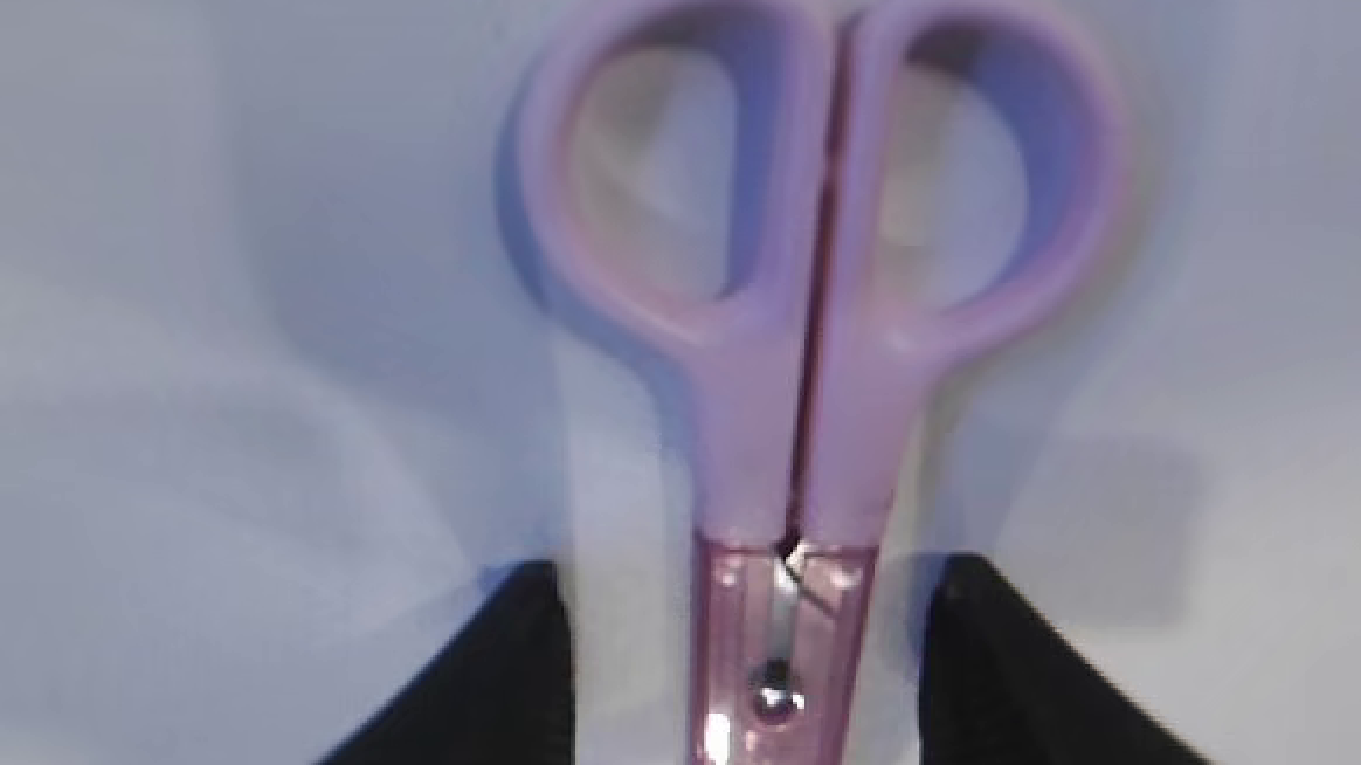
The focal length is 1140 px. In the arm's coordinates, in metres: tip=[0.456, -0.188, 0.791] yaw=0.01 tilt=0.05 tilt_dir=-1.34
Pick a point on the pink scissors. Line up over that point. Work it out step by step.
Pink scissors: pixel (796, 443)
Going straight down, the gripper lands at: (741, 592)
Error right in the picture ≈ 0.005 m
Error up in the picture ≈ 0.019 m
Picture right, in the arm's axes = (cos(yaw), sin(yaw)) = (cos(0.01), sin(0.01)) = (1.000, 0.010)
Picture up, in the arm's axes = (-sin(yaw), cos(yaw)) = (-0.010, 1.000)
Move = error right * picture right + error up * picture up = 0.005 * (1.000, 0.010) + 0.019 * (-0.010, 1.000) = (0.005, 0.019) m
New position = tip + move = (0.456, -0.188) + (0.005, 0.019) = (0.461, -0.169) m
Distance to move = sqrt(0.005^2 + 0.019^2) = 0.01965 m
Lined up before moving (within 0.02 m)? 0.01965 < 0.02, so yes
